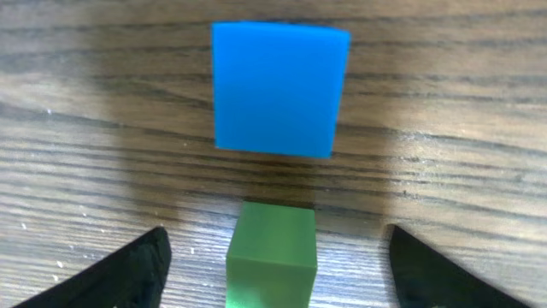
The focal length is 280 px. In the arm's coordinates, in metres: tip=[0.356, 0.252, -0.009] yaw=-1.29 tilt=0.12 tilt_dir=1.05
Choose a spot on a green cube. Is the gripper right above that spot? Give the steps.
Green cube: pixel (273, 251)
Where the gripper would land: (273, 243)
Gap right in the picture ≈ 0.002 m
Gap up in the picture ≈ 0.010 m (as if seen from straight overhead; perspective puts the point's pixel below the landing spot)
Picture right, in the arm's axes = (cos(yaw), sin(yaw)) = (cos(-1.29), sin(-1.29)) = (0.277, -0.961)
Picture up, in the arm's axes = (-sin(yaw), cos(yaw)) = (0.961, 0.277)
Move = gap right * picture right + gap up * picture up = 0.002 * (0.277, -0.961) + 0.010 * (0.961, 0.277) = (0.010, 0.001) m
Goal = tip + move = (0.356, 0.252) + (0.010, 0.001) = (0.366, 0.253) m
Length of the move = sqrt(0.010^2 + 0.001^2) = 0.010 m
Lined up (within 0.02 m)? 0.010 < 0.02, so yes
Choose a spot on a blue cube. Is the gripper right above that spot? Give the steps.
Blue cube: pixel (280, 90)
Where the gripper would land: (273, 243)
Gap right in the picture ≈ 0.003 m
Gap up in the picture ≈ 0.057 m
Picture right, in the arm's axes = (cos(yaw), sin(yaw)) = (cos(-1.29), sin(-1.29)) = (0.277, -0.961)
Picture up, in the arm's axes = (-sin(yaw), cos(yaw)) = (0.961, 0.277)
Move = gap right * picture right + gap up * picture up = 0.003 * (0.277, -0.961) + 0.057 * (0.961, 0.277) = (0.056, 0.013) m
Goal = tip + move = (0.356, 0.252) + (0.056, 0.013) = (0.412, 0.265) m
Length of the move = sqrt(0.056^2 + 0.013^2) = 0.057 m
Lined up (within 0.02 m)? 0.057 >= 0.02, so no
